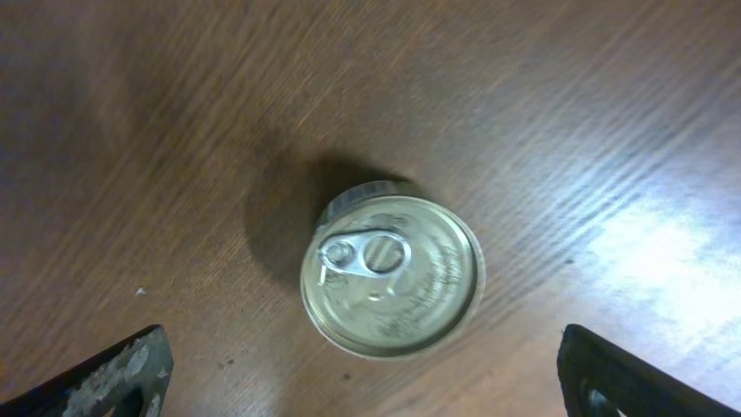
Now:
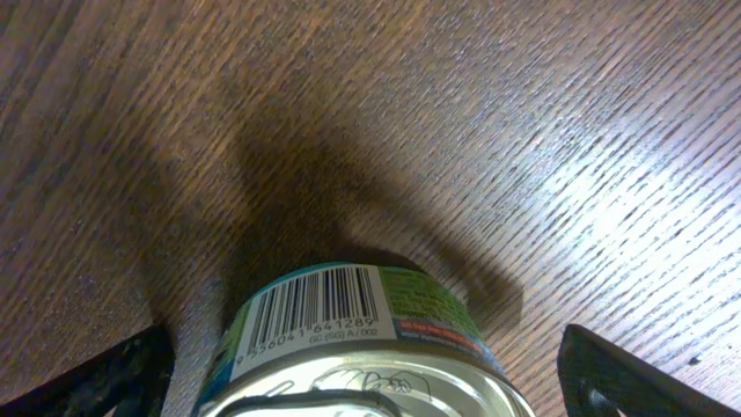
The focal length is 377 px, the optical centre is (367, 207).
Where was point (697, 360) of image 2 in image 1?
[572, 261]
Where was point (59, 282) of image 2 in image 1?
[223, 192]
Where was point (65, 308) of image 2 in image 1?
[222, 207]
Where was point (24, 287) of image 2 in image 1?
[206, 194]
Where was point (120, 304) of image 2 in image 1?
[250, 206]
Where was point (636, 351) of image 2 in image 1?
[533, 252]
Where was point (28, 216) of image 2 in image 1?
[215, 156]
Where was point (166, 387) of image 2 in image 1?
on the gripper
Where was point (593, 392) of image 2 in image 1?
on the gripper
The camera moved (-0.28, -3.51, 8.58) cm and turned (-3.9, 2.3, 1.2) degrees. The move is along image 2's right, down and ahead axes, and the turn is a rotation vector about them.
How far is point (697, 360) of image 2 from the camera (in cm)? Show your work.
In image 1: (572, 261)
Lens distortion: small
With the camera's turn undone = (572, 261) rotated by (3.9, -2.3, -1.2) degrees = (552, 230)
Disparity in x = 552 - 697 = -145 px
Pixels from centre = 552 - 367 = 185 px
Depth = (focal length × move right - pixels from centre × move ahead) / disparity = (377 × (-0.28) - 185 × 8.58) / (-145) = (-105.56 - 1587.3) / (-145) = -1692.86 / (-145) = 11.7 cm
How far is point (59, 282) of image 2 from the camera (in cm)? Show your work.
In image 1: (223, 192)
Lens distortion: small
With the camera's turn undone = (223, 192) rotated by (3.9, -2.3, -1.2) degrees = (204, 169)
Disparity in x = 204 - 59 = 145 px
Pixels from centre = 204 - 367 = -163 px
Depth = (focal length × move right - pixels from centre × move ahead) / disparity = (377 × (-0.28) - (-163) × 8.58) / 145 = (-105.56 - (-1398.54)) / 145 = 1292.98 / 145 = 8.9 cm
